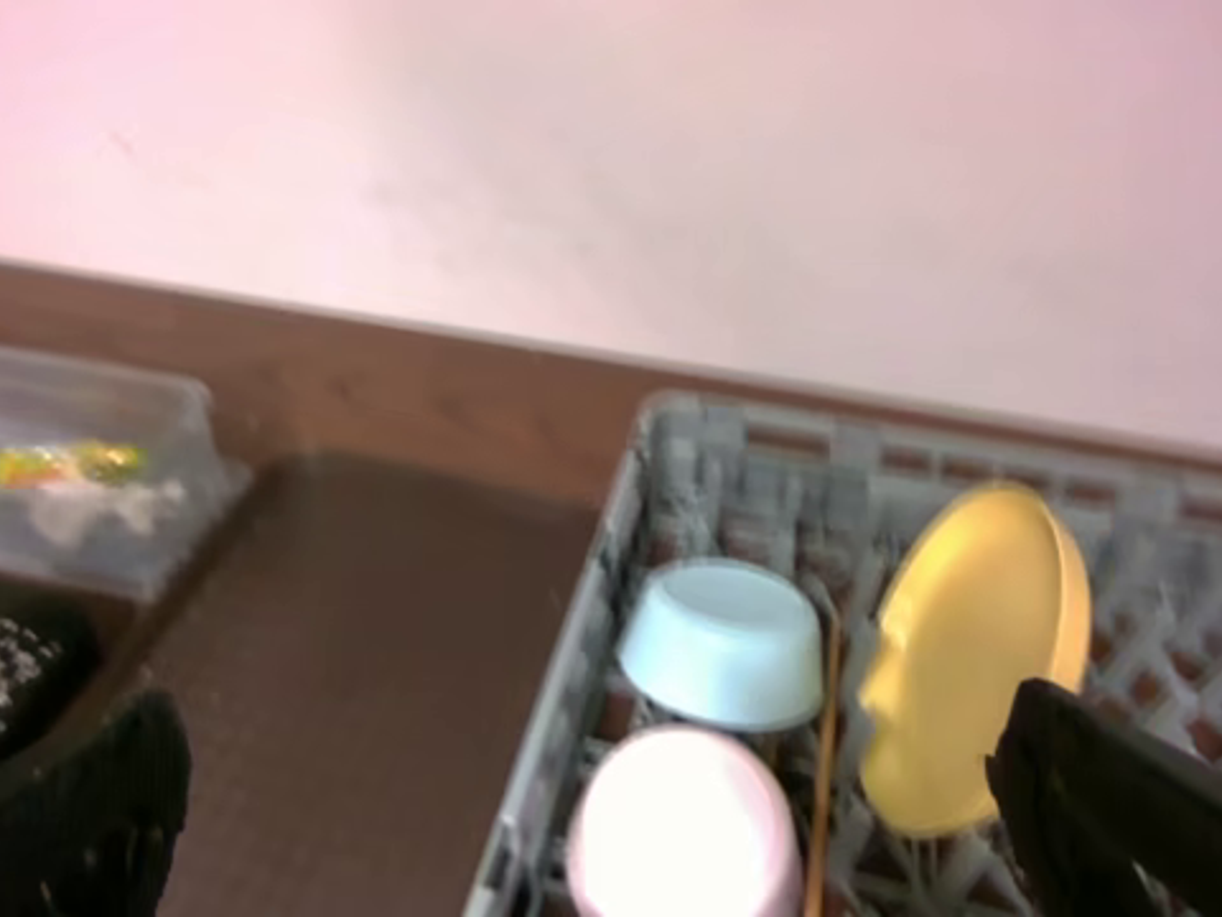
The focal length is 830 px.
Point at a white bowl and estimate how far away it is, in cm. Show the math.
Position in the image: (719, 648)
Opposite edges: (619, 646), (818, 646)
Apparent size = 818 - 619 = 199 px
Physical size ≈ 10.9 cm
Distance = focal length × physical size / apparent size = 830 × 10.9 / 199 = 45.5 cm
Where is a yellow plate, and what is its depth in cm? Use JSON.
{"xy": [983, 612], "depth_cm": 44.8}
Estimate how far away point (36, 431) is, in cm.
72.3
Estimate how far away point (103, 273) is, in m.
0.933
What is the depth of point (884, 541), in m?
0.591
